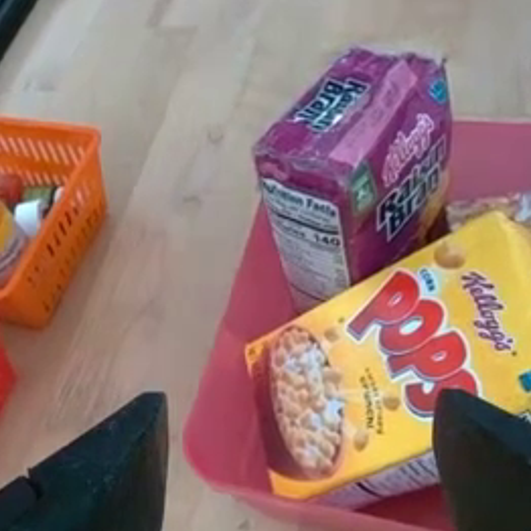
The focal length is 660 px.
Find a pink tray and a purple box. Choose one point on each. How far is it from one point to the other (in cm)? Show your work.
Pink tray: at (507, 157), depth: about 30.3 cm
Purple box: at (349, 157), depth: about 22.4 cm
Gap across the image: about 8.9 cm
Depth gap = 30.3 - 22.4 = 7.9 cm
Straight-line distance = sqrt(gap across the image^2 + depth gap^2) = sqrt(8.9^2 + 7.9^2) = 11.9 cm
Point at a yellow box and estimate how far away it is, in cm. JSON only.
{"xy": [463, 321], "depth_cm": 23.1}
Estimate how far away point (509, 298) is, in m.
0.226
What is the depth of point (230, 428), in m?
0.270
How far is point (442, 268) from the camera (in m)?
0.243
